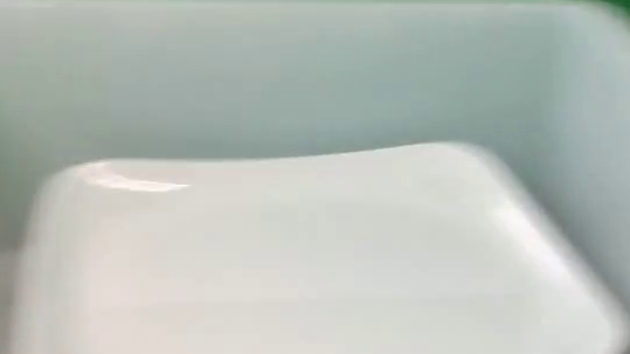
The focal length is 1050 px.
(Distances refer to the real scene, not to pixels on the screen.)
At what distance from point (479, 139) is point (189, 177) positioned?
167 mm

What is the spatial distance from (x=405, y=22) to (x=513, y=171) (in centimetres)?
11.1

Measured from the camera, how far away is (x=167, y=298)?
463mm

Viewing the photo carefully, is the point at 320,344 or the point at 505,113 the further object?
the point at 505,113

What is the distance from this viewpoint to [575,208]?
60.4 cm

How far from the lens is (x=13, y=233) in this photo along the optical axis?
2.035 ft

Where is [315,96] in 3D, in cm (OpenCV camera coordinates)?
(0.0, -4.6, 60.0)

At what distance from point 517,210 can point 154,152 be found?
0.21 meters

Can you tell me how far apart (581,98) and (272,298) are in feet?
0.75

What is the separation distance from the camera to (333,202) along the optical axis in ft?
1.81

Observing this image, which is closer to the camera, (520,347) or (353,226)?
(520,347)

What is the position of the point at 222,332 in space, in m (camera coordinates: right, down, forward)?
(-0.037, 0.063, 0.441)

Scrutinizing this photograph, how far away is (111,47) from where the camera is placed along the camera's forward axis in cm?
59.0

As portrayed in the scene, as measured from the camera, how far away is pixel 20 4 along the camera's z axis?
583 mm

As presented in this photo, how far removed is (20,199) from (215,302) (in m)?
0.20

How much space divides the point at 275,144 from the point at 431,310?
18.6 centimetres

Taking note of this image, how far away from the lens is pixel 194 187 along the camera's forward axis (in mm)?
557

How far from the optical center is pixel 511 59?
0.59 meters

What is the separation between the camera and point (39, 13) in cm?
58.3

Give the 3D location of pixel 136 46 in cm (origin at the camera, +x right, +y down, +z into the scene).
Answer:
(-9.5, -7.1, 59.0)
